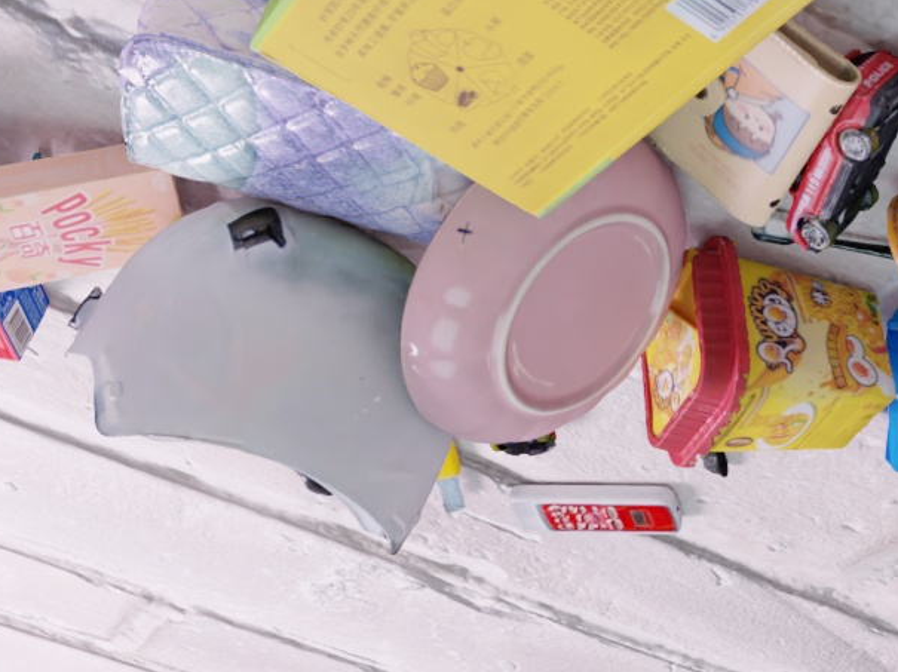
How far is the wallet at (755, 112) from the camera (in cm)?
67.5
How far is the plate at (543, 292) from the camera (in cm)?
72.9
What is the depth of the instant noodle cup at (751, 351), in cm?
81.0
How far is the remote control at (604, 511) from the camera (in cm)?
108.0
